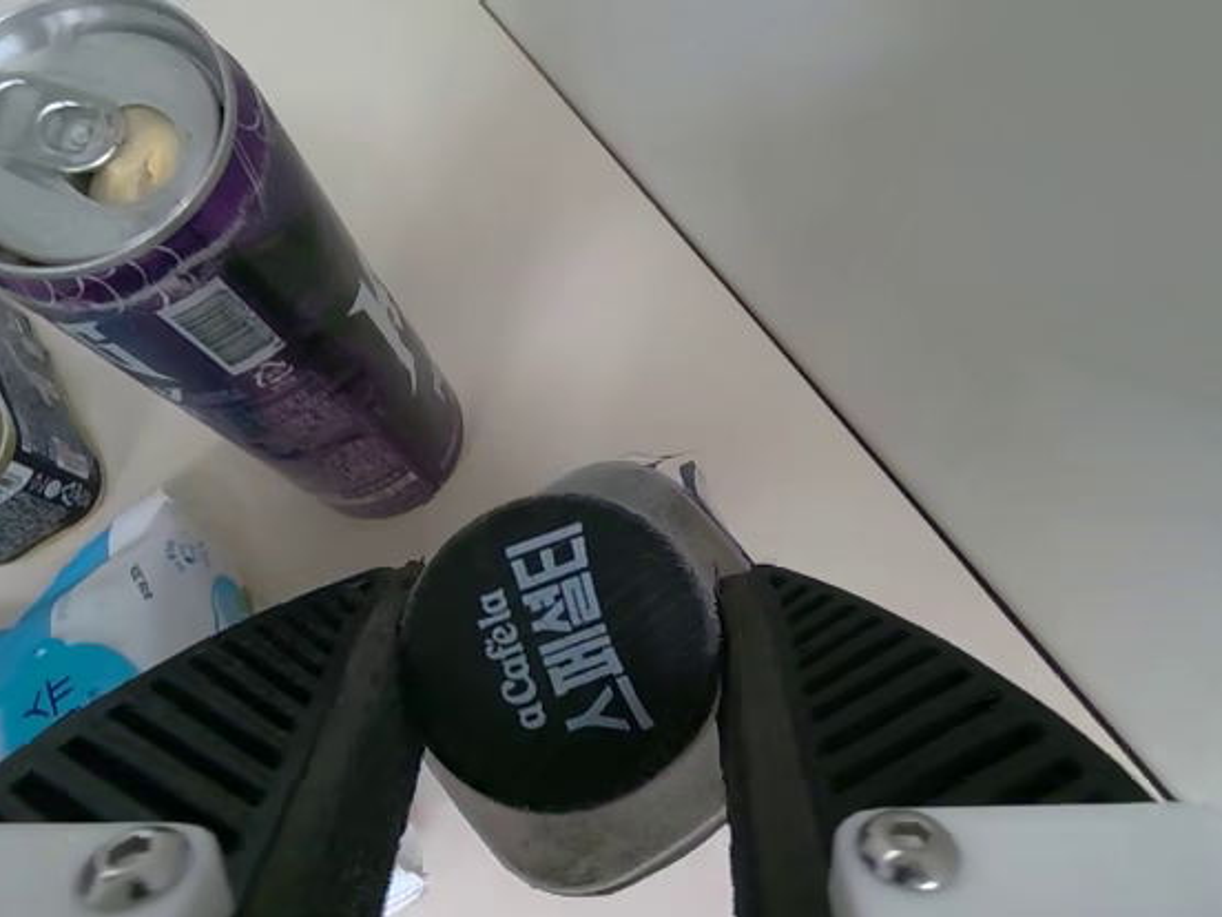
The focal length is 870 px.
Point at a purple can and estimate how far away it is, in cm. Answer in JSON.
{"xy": [116, 176], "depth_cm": 14.1}
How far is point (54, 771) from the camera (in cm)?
7.6
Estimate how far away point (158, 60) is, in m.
0.14
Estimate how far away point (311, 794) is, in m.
0.08
